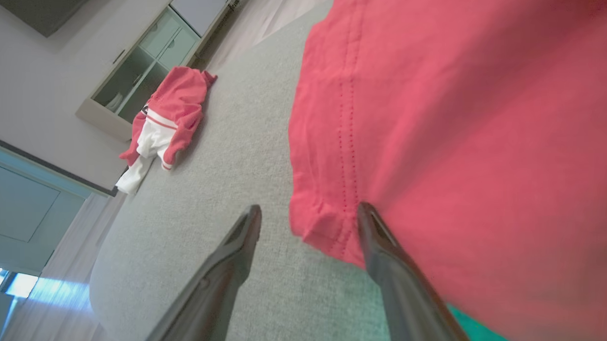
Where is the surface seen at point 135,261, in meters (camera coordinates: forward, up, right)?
(0.267, -0.105, -0.193)

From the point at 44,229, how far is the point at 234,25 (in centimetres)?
247.0

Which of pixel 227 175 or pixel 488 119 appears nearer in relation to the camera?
pixel 488 119

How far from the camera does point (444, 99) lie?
3.28 inches

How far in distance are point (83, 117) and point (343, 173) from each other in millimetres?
2247

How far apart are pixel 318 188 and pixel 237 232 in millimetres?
40

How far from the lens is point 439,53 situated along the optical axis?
8.8 cm

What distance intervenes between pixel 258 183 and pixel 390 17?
0.128 m

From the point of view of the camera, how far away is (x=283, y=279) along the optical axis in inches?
5.17

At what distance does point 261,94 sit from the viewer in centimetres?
25.7

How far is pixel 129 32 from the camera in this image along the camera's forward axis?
6.683ft

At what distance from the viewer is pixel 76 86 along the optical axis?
5.605 feet

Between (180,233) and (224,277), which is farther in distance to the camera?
(180,233)

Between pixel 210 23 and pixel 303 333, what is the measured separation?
2.724 meters

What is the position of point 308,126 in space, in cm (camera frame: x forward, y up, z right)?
(11.2, 2.0, 0.2)

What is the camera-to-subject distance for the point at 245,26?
2188mm

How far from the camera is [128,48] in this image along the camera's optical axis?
1791 mm

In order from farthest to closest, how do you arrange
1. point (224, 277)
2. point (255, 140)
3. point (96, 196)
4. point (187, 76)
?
point (96, 196), point (187, 76), point (255, 140), point (224, 277)

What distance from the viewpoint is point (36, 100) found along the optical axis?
1530 mm

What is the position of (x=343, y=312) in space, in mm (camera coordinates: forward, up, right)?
(104, -65, 18)

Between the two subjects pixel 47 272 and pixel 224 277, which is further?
pixel 47 272

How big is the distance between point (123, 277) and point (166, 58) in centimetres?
215.8

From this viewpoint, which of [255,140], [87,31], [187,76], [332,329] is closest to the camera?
[332,329]
